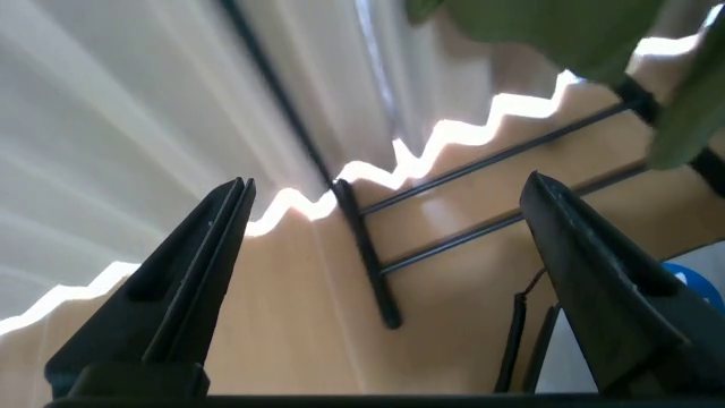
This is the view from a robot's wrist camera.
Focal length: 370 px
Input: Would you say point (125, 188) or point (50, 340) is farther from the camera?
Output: Probably point (50, 340).
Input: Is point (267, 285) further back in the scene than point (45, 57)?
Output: yes
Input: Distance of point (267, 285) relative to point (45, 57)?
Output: Close to 58.8 cm.
